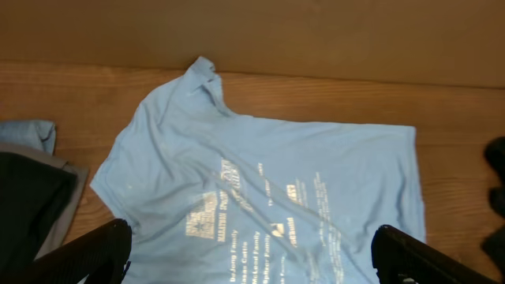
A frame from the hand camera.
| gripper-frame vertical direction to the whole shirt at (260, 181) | down |
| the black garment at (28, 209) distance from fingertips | 360 mm |
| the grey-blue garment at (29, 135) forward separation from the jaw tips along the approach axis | 272 mm |
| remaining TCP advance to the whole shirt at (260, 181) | 340 mm |
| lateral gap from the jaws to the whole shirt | 13 mm right |
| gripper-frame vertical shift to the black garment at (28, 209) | 142 mm down |
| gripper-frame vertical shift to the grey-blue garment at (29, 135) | 84 mm down |
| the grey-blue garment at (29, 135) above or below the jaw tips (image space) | above |
